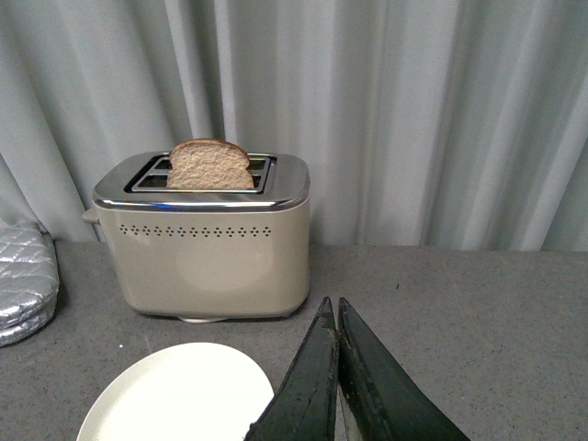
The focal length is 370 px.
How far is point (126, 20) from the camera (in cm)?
47.7
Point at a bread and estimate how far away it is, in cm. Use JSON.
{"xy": [209, 165], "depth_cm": 42.4}
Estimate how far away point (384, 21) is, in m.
0.499
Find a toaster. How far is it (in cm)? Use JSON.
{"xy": [204, 241], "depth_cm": 40.9}
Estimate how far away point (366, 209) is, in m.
0.655
